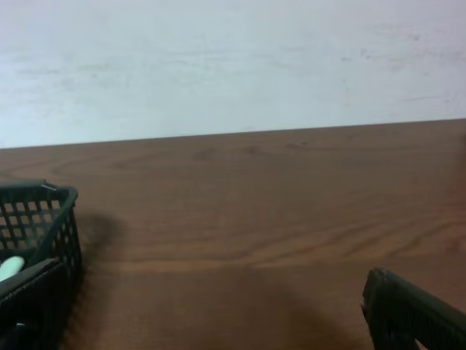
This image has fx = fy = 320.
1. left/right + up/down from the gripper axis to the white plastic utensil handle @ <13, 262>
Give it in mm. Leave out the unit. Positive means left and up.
(+211, -149)
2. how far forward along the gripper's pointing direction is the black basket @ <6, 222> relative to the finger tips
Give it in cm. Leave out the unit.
20.3
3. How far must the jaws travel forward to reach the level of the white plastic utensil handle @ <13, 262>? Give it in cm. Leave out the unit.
18.6
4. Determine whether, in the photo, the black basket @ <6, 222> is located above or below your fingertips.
above
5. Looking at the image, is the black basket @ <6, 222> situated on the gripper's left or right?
left
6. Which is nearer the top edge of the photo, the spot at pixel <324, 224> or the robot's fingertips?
the spot at pixel <324, 224>
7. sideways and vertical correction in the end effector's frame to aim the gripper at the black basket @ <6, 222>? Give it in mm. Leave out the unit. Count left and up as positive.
(+219, -111)
